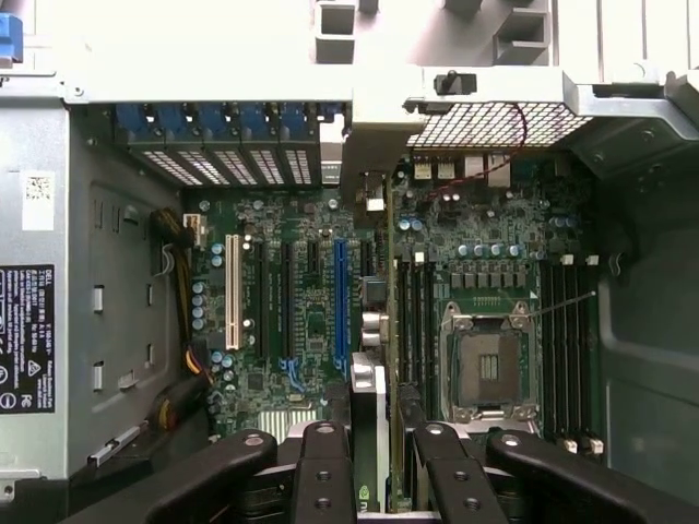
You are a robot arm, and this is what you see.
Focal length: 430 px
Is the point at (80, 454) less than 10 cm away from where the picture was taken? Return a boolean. False
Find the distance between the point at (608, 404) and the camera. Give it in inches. About 13.2 in from the camera.
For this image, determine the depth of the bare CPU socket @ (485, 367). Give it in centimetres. 33.9 cm, roughly.
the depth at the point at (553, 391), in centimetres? Depth: 34.0 cm.
